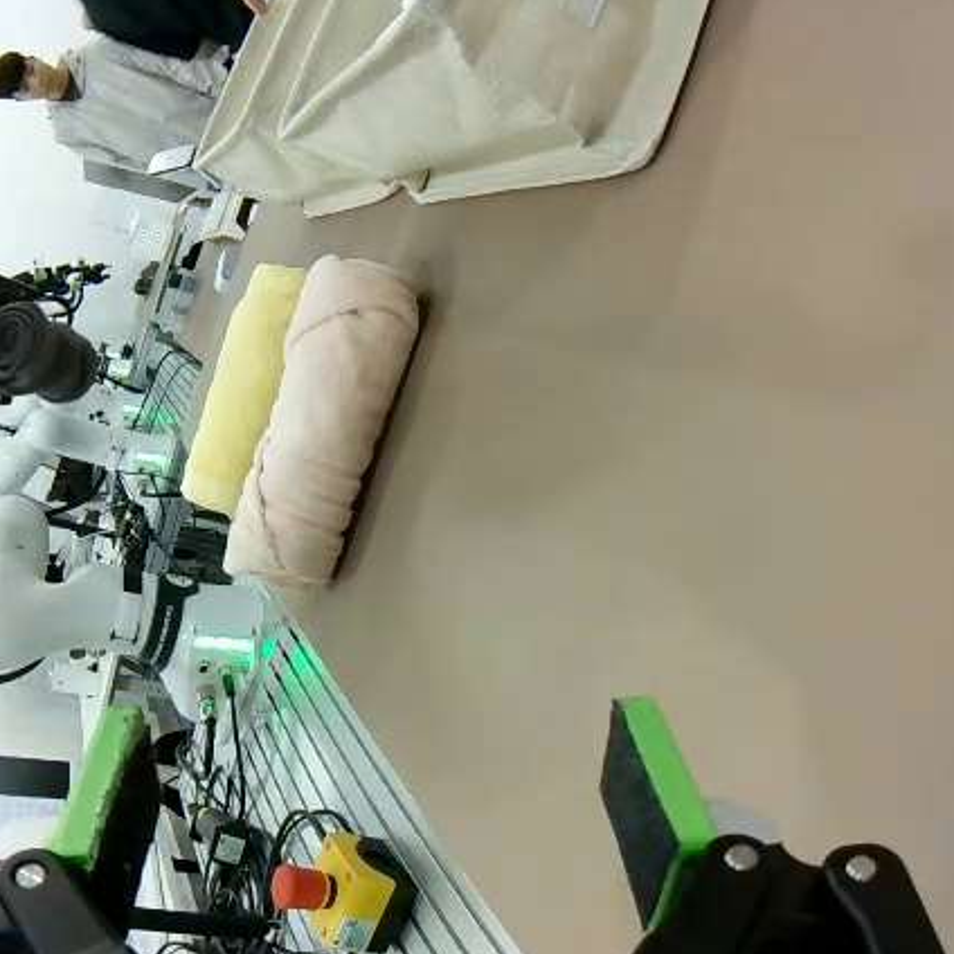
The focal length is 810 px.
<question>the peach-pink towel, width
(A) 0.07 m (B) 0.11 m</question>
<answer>A</answer>
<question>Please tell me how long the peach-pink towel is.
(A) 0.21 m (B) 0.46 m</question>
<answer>A</answer>
